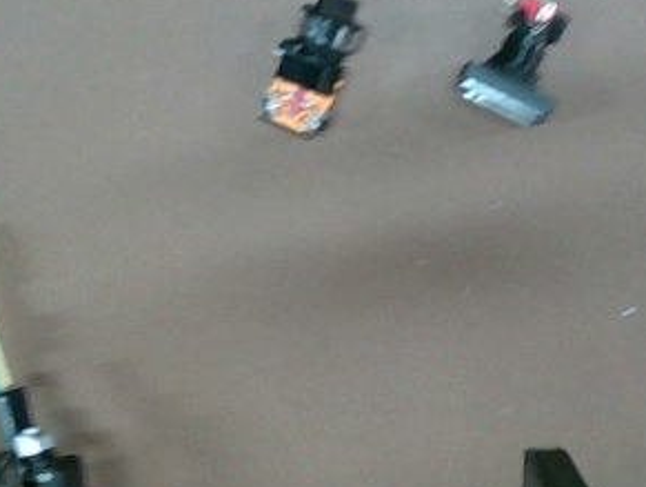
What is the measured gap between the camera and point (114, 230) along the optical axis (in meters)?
0.522

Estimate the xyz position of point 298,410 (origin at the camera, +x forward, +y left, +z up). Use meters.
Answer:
(0.538, 0.015, -0.101)

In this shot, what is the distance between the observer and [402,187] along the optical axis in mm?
491

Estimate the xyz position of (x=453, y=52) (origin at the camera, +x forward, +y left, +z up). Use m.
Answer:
(0.466, -0.072, 0.105)

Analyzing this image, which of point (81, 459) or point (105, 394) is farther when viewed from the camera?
point (105, 394)

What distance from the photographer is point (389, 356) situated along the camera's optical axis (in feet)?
1.707

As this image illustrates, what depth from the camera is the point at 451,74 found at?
46.9 centimetres

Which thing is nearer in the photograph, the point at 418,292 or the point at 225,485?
the point at 418,292

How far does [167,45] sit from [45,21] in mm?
75

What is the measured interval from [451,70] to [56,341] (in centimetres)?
29.6

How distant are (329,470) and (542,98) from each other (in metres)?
0.263

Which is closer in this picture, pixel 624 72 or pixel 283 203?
pixel 624 72

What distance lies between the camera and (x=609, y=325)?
0.497m

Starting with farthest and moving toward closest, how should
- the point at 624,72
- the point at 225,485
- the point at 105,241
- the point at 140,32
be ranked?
the point at 225,485 > the point at 105,241 > the point at 140,32 > the point at 624,72

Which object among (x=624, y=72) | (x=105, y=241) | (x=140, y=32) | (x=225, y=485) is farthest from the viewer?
(x=225, y=485)

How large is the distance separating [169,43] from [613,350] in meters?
0.311

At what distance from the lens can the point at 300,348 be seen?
527mm

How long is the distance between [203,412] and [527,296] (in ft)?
0.695

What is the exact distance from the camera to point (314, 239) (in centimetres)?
50.7

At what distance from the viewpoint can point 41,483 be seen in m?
0.499

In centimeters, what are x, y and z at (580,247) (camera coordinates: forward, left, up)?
(48.7, -14.6, -0.2)

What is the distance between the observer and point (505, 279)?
498mm

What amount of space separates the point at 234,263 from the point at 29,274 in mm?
130
